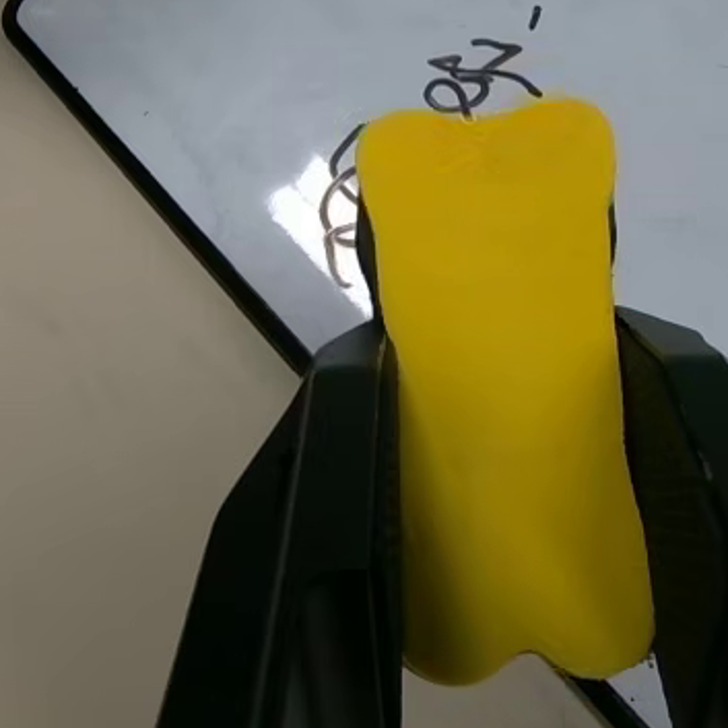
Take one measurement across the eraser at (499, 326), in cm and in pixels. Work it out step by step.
True span ≈ 5.9 cm
Opposite edges: (482, 117), (527, 652)
Apparent span = √((527 − 482)² + (652 − 117)²) = 537 px
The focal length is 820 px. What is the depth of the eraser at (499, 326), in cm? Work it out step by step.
Distance = focal length × true span ÷ apparent span = 820 × 5.9 ÷ 537 = 9.0 cm
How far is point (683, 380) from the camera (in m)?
0.08
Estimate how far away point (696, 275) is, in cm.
17.7
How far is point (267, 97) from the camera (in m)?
0.21
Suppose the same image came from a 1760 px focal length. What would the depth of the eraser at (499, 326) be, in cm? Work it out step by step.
Distance = focal length × true span ÷ apparent span = 1760 × 5.9 ÷ 537 = 19.3 cm
